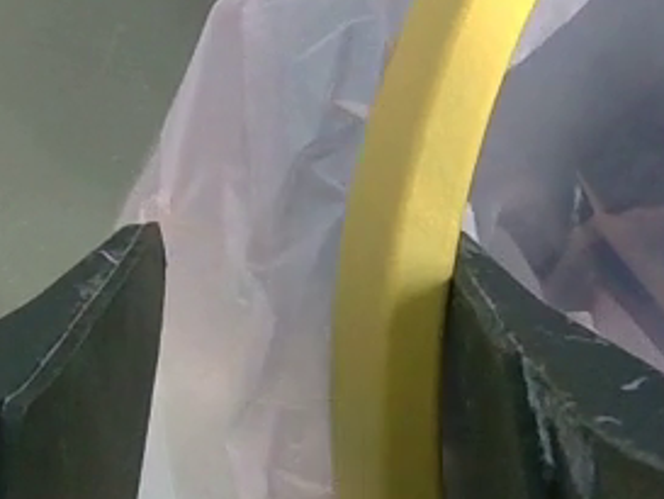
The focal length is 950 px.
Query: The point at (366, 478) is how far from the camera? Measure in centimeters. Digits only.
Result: 12.8
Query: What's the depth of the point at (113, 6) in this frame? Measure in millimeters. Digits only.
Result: 381
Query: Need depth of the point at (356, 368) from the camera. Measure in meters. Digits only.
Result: 0.126
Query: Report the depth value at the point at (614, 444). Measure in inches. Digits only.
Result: 2.7
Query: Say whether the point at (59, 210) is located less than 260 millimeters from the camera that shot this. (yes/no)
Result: no
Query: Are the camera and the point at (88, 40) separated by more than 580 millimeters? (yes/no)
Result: no
